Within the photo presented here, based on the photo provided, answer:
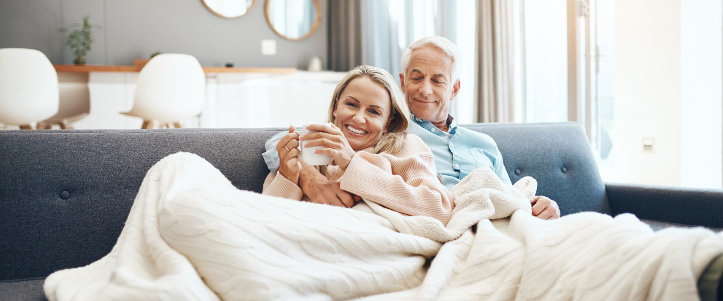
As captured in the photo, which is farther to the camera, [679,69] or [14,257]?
[679,69]

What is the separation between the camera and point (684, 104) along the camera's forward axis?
2.47 m

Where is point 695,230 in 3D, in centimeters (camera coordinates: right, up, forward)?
(43, -10, 62)

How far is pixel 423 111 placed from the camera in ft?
5.14

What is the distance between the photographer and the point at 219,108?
4230 millimetres

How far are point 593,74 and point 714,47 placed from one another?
26.0 inches

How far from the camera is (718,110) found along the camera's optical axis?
2568 millimetres

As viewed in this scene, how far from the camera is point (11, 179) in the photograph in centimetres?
115

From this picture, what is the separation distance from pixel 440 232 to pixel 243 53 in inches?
175

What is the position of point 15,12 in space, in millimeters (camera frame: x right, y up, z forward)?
(-3050, 1219, 4215)

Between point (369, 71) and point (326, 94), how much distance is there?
3.34 meters

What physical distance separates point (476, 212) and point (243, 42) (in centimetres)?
444

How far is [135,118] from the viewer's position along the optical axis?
13.0ft

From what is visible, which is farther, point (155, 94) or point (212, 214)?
point (155, 94)

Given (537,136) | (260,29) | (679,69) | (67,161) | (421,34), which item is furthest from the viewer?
(260,29)

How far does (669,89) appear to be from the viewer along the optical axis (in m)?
2.51

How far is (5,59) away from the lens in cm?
290

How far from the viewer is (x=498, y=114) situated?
10.8 feet

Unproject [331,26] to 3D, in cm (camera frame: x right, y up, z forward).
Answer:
(-34, 138, 530)

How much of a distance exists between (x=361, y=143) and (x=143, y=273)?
2.30 feet

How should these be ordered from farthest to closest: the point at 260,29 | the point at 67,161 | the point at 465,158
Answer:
the point at 260,29 > the point at 465,158 > the point at 67,161

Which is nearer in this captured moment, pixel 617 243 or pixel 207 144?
pixel 617 243

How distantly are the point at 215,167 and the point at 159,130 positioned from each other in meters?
0.20
